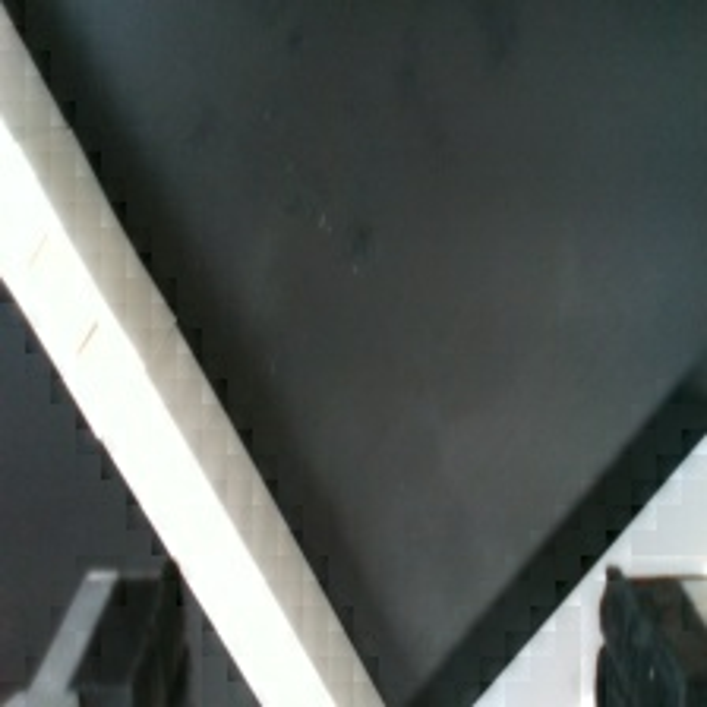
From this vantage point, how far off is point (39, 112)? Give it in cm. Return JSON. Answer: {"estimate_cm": 16.0}
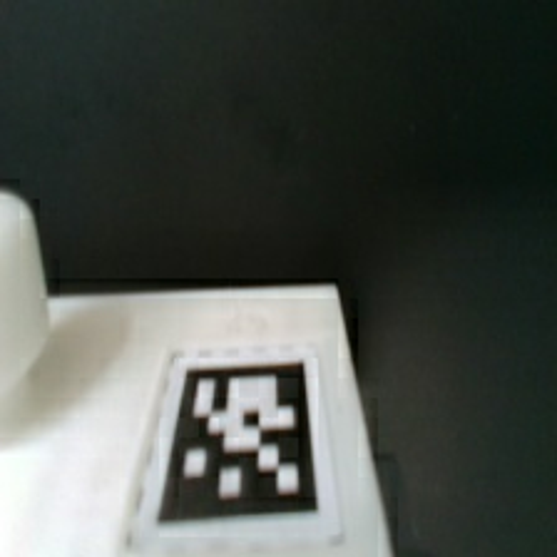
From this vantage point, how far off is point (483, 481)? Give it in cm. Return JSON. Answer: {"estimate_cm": 10.4}
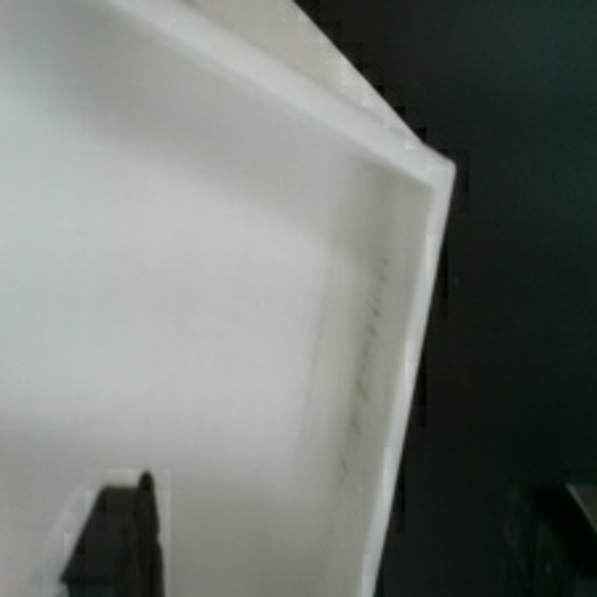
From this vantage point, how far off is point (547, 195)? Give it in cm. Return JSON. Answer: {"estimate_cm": 22.5}
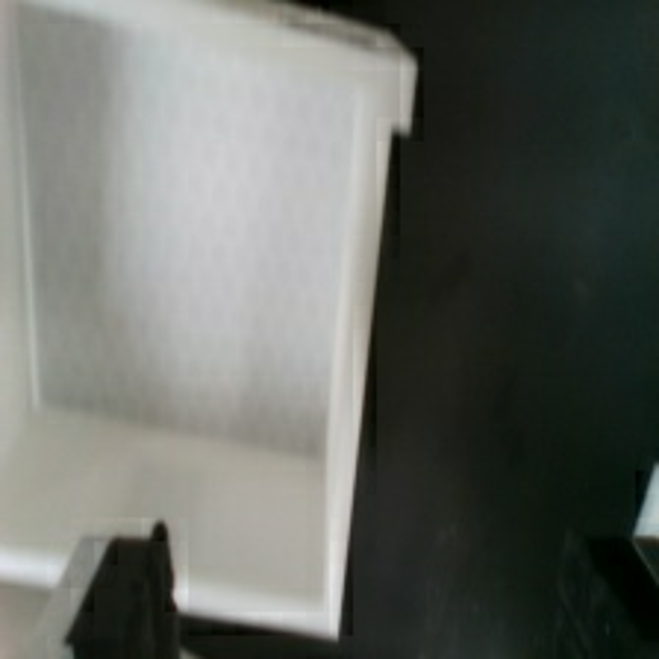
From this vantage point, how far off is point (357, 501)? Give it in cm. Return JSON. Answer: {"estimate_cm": 16.9}
